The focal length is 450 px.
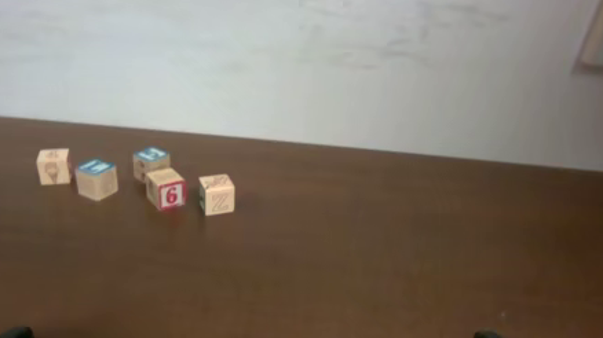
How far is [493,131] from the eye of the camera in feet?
2.086

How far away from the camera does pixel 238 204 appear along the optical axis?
0.473 meters

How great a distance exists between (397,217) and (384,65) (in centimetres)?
21.2

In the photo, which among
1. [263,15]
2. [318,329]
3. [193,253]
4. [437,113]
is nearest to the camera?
[318,329]

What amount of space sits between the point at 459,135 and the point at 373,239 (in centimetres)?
26.6

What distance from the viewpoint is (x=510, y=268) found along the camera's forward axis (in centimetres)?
43.1

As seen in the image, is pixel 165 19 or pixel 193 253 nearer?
pixel 193 253

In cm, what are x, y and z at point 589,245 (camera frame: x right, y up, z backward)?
(29.1, -7.8, -48.4)

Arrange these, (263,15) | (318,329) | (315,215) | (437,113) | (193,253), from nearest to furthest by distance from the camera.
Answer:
(318,329) → (193,253) → (315,215) → (263,15) → (437,113)

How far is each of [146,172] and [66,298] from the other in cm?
18.2

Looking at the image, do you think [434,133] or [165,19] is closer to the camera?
[165,19]

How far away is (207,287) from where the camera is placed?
13.85 inches

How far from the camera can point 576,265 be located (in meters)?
0.447

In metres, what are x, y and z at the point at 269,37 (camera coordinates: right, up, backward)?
(-0.043, 0.167, -0.575)

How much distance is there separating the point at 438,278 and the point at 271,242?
0.494ft

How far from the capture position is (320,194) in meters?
0.513

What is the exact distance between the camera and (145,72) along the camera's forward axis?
592mm

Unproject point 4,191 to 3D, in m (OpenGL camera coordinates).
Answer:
(-0.315, -0.023, -0.439)

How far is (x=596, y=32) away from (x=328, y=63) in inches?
12.29

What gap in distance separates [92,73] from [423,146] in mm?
468

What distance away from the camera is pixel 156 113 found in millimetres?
619

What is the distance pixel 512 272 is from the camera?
425 millimetres
